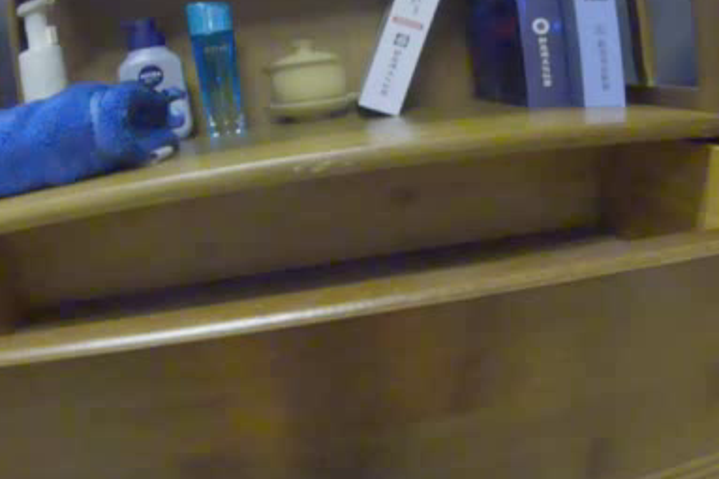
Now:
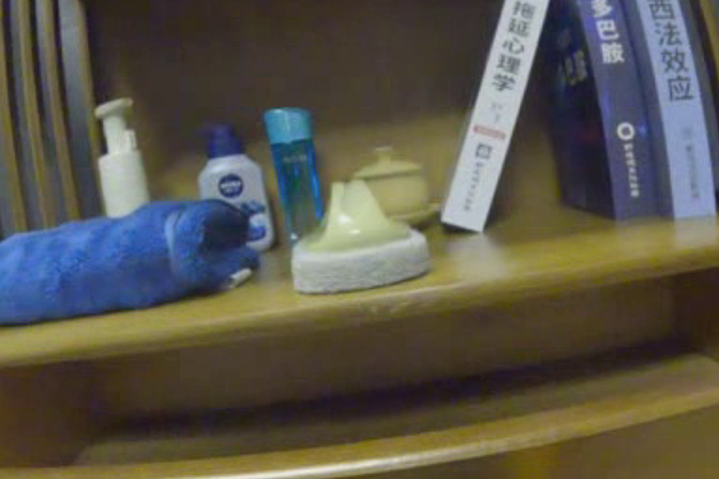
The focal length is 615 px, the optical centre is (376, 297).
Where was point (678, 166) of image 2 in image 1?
[590, 59]
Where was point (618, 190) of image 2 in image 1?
[531, 80]
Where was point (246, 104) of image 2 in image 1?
[168, 3]
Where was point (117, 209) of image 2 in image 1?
[38, 96]
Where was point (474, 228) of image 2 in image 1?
[390, 111]
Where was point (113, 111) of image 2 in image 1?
[35, 9]
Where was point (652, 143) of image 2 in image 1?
[565, 38]
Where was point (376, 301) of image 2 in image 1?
[298, 161]
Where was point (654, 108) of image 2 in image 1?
[569, 6]
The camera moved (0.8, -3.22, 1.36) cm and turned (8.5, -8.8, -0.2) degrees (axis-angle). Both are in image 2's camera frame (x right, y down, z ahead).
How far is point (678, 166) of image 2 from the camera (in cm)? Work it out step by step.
Same point in image 1: (590, 59)
Lens distortion: too large to triangulate
Depth by eye ≈ 37.5 cm
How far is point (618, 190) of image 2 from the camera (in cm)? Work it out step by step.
Same point in image 1: (531, 80)
Lens distortion: too large to triangulate
Depth by eye ≈ 41.3 cm
